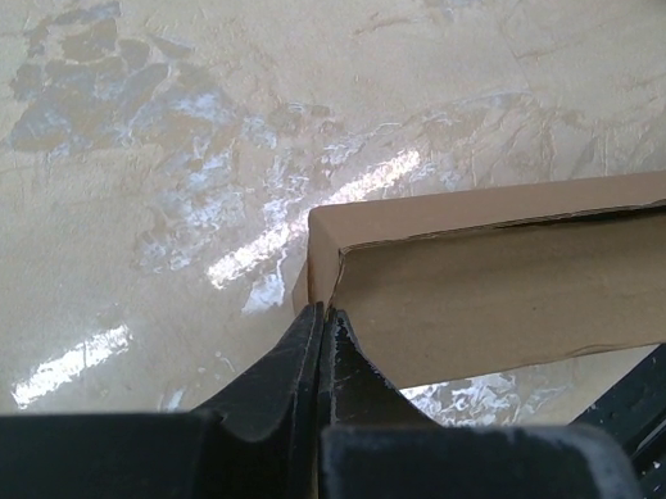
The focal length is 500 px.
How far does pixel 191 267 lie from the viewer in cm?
24.1

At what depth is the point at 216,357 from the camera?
9.24 inches

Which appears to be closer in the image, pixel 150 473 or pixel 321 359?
pixel 150 473

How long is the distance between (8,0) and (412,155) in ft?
0.719

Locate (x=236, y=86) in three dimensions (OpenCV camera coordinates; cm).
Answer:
(-5.0, -8.5, 25.9)

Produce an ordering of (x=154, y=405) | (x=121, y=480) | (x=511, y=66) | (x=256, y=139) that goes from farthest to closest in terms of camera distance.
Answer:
1. (x=511, y=66)
2. (x=256, y=139)
3. (x=154, y=405)
4. (x=121, y=480)

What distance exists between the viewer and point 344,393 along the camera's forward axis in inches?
3.38

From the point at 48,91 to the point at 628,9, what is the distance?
338 mm

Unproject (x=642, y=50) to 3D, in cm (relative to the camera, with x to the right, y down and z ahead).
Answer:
(19.2, -12.3, 29.7)

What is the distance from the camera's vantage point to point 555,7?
0.294 metres

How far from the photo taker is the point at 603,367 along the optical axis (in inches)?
10.15

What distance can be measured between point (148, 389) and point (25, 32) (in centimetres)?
18.6

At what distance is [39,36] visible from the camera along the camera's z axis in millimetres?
251

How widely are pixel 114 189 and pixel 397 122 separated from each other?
0.147 metres

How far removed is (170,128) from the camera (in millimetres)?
251

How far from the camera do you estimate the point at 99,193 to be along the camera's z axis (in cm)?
24.1

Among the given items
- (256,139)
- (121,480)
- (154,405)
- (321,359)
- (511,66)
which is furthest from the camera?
(511,66)

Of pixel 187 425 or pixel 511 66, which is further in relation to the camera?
pixel 511 66

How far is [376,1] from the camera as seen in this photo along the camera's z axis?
0.915 feet

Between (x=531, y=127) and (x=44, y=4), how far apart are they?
0.873ft

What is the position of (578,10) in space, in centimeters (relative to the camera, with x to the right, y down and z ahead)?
(15.1, -14.7, 29.6)

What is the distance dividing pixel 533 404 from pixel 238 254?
16.5 centimetres

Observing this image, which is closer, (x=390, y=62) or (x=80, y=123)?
(x=80, y=123)
